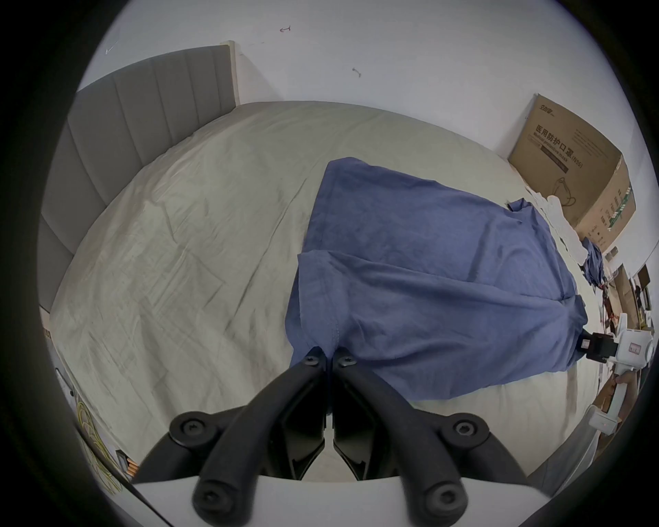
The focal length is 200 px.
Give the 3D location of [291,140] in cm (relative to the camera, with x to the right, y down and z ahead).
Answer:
(-8.8, -28.2, 38.1)

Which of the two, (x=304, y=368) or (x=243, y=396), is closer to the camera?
(x=304, y=368)

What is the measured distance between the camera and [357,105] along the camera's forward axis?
69.3cm

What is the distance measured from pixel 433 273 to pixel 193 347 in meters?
0.269

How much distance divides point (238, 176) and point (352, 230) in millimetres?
222

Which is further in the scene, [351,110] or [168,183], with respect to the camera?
[351,110]

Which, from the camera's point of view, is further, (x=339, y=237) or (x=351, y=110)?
(x=351, y=110)

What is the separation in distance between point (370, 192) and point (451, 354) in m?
0.243

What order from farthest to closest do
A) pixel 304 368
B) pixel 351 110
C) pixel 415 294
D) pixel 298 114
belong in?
pixel 351 110 → pixel 298 114 → pixel 415 294 → pixel 304 368

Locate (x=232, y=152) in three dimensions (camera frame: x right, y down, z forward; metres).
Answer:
(-0.212, -0.243, 0.345)

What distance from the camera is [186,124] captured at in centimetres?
44.8

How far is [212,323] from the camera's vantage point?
0.159m

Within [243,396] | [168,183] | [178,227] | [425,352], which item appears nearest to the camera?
[243,396]

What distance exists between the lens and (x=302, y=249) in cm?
21.5

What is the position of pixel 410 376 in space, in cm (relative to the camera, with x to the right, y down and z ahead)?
(7.0, 9.7, 14.1)

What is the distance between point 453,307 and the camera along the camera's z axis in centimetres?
17.8

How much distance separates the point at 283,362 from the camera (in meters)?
0.149

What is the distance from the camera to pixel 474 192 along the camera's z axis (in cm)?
34.0

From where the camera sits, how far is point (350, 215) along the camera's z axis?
0.251 meters

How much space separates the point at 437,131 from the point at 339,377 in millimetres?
929

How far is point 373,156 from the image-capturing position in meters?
0.360

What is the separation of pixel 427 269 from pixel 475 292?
65mm

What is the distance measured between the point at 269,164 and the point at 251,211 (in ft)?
0.429
